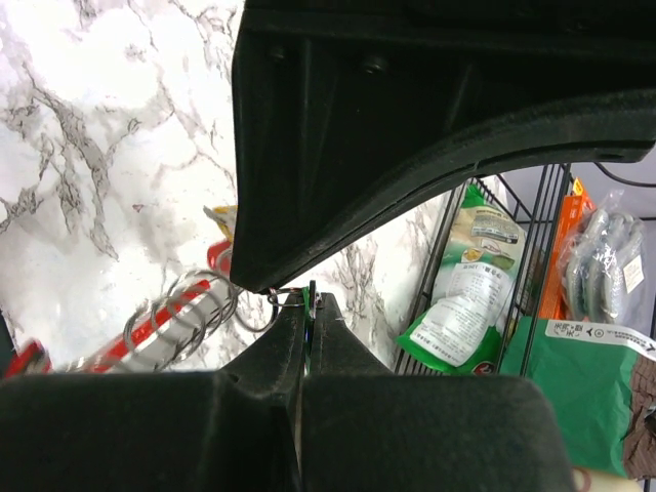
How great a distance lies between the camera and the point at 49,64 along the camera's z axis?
11.76 inches

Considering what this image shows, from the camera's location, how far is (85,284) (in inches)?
12.37

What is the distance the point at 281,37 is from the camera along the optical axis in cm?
10.1

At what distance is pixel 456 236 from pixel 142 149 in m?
0.410

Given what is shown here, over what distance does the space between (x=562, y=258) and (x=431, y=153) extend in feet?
1.437

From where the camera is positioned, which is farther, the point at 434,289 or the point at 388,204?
the point at 434,289

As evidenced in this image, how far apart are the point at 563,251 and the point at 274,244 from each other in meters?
0.435

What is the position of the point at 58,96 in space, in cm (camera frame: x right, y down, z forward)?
(-20.7, -11.5, 30.2)

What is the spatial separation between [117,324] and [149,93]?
7.73 inches

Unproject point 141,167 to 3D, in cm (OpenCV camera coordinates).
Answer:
(-16.0, -6.8, 34.0)

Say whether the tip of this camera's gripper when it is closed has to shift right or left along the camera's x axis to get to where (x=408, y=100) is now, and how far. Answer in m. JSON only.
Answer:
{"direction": "right", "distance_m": 0.025}

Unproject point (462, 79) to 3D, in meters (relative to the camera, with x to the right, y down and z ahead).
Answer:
(0.028, -0.036, 0.084)

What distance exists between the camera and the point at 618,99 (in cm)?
6.6

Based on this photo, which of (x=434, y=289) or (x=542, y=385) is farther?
(x=434, y=289)

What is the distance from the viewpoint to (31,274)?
293 mm

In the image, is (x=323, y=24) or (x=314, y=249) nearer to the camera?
(x=323, y=24)

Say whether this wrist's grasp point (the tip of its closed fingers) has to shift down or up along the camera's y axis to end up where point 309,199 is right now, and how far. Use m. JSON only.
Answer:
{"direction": "up", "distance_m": 0.034}

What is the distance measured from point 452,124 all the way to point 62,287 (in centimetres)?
32.3

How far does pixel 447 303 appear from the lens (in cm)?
48.3

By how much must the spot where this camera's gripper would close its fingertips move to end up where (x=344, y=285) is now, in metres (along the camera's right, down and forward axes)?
(0.023, 0.024, 0.329)

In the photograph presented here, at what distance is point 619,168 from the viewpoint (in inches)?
22.68

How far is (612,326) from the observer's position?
37.5cm

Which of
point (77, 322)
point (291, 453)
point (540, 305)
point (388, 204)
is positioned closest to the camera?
point (291, 453)

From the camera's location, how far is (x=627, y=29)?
62mm

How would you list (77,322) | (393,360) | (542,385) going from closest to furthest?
(77,322) < (542,385) < (393,360)

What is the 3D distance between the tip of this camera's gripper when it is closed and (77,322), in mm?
253

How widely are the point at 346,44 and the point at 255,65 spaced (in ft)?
0.101
